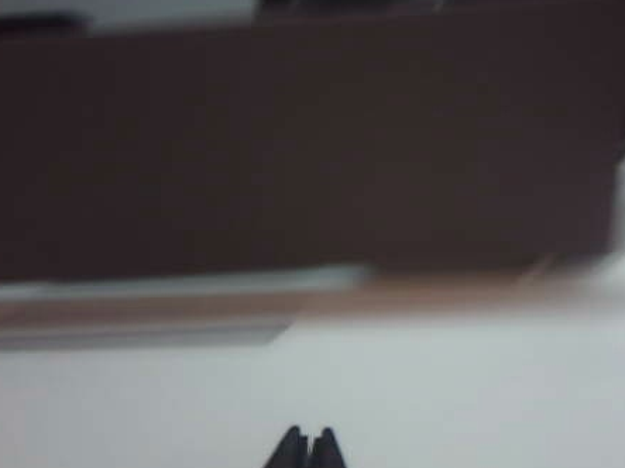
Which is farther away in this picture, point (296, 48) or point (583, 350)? Point (296, 48)
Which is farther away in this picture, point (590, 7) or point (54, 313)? Point (54, 313)
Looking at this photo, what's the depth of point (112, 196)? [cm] 88.7cm
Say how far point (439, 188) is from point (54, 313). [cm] 52.3cm
